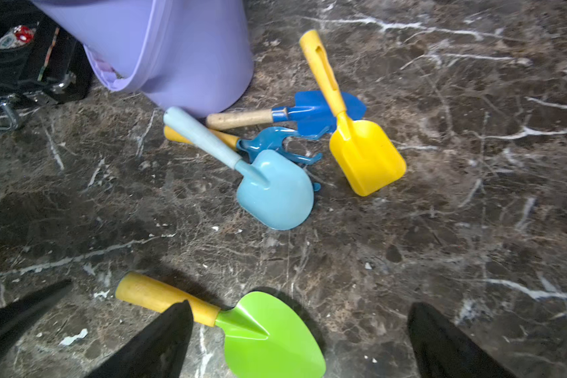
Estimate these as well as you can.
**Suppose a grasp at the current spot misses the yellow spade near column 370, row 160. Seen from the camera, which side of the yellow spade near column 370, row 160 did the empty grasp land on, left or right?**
left

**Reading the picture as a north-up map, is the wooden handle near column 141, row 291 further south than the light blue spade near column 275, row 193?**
yes

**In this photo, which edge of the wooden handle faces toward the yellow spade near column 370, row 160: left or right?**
right

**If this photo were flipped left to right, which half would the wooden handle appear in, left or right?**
right

